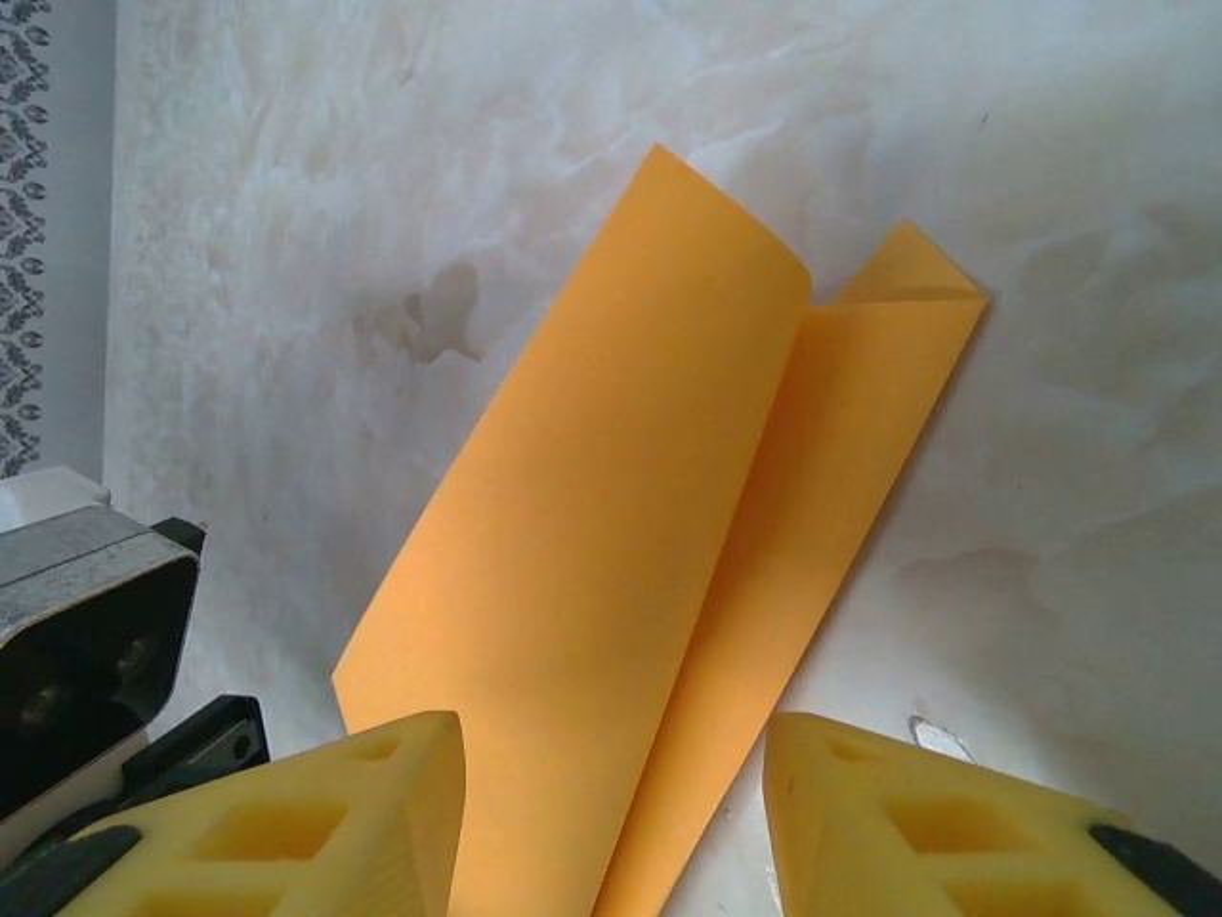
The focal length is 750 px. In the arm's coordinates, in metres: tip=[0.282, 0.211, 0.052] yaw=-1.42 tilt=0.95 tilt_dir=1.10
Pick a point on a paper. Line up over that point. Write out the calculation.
Paper: at (621, 568)
Spot straight below the gripper: (802, 695)
Error right in the image ~ -0.010 m
Error up in the image ~ 0.021 m
Image right, in the arm's axes = (cos(yaw), sin(yaw)) = (cos(-1.42), sin(-1.42)) = (0.150, -0.989)
Image up, in the arm's axes = (-sin(yaw), cos(yaw)) = (0.989, 0.150)
Move = error right * image right + error up * image up = -0.010 * (0.150, -0.989) + 0.021 * (0.989, 0.150) = (0.019, 0.013) m
Goal = tip + move = (0.282, 0.211) + (0.019, 0.013) = (0.301, 0.224) m
Distance to move = sqrt(0.019**2 + 0.013**2) = 0.023 m
Lined up before moving (within 0.02 m)? 0.023 >= 0.02, so no
